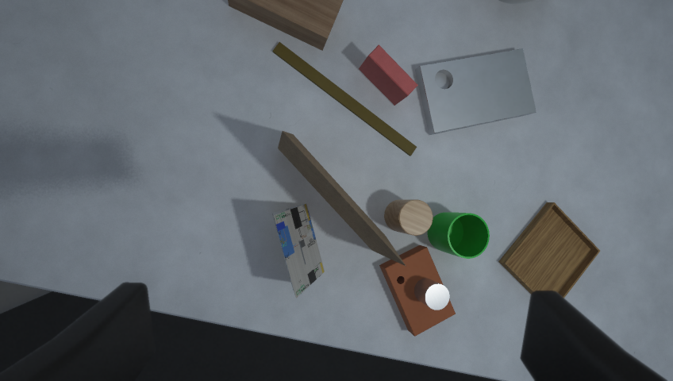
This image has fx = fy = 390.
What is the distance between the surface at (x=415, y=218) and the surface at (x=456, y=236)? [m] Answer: about 0.077 metres
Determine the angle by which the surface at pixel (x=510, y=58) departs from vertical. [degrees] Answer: about 90°
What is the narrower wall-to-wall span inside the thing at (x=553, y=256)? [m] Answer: about 0.072 metres
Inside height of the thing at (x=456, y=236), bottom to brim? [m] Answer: about 0.043 metres
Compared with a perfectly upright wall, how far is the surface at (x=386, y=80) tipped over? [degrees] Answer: about 1°
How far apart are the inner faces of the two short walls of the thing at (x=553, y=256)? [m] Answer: about 0.081 metres
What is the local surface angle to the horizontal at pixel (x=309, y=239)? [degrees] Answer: about 61°
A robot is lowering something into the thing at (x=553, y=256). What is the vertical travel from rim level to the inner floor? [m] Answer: about 0.009 metres
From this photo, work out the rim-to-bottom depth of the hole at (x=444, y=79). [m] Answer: about 0.009 metres
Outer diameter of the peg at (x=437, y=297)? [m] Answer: about 0.023 metres
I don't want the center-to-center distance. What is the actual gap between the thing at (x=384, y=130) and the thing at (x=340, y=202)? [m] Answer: about 0.052 metres
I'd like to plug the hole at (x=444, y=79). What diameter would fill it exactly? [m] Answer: about 0.020 metres
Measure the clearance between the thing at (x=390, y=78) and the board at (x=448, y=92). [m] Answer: about 0.018 metres
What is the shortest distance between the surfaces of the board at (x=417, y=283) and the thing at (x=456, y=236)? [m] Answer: about 0.011 metres
